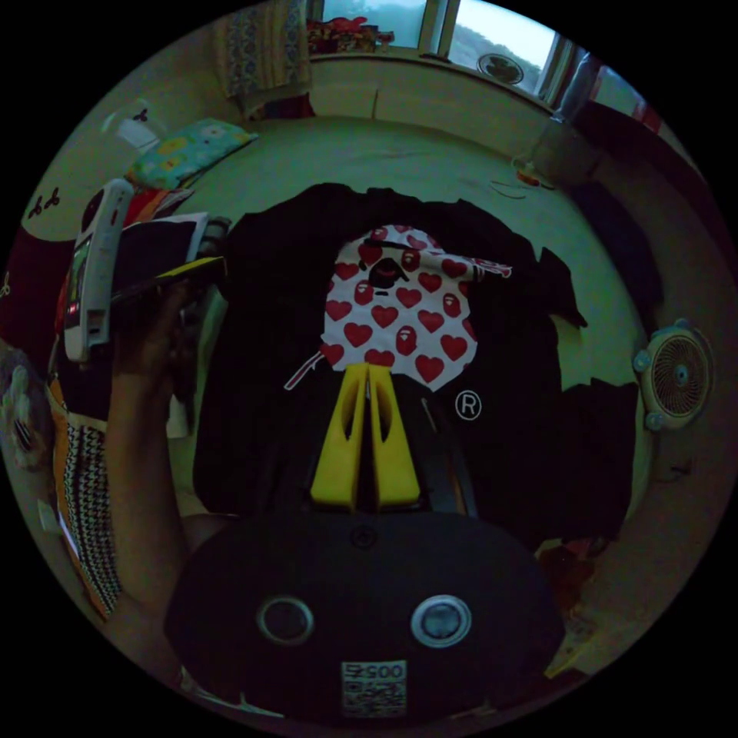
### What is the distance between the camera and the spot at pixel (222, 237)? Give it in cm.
33.8 cm

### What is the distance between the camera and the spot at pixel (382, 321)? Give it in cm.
37.0 cm

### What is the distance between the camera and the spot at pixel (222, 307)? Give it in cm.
36.9 cm

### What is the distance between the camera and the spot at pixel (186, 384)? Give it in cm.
31.7 cm

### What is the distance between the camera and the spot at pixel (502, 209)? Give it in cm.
53.2 cm

